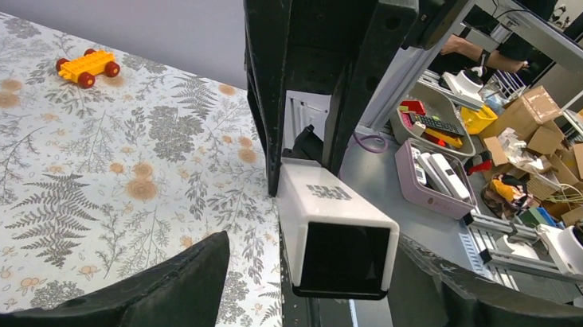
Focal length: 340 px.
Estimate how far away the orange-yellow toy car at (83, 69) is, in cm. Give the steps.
Real size ≈ 9.6 cm
Endpoints: (63, 76), (113, 60)
Size in the image = √((113 − 63)² + (76 − 60)²) = 52 px
Distance = focal length × real size / size in the image = 340 × 9.6 / 52 = 62.8 cm
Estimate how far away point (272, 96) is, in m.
0.18
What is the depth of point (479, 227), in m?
0.88
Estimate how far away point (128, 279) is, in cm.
9.0
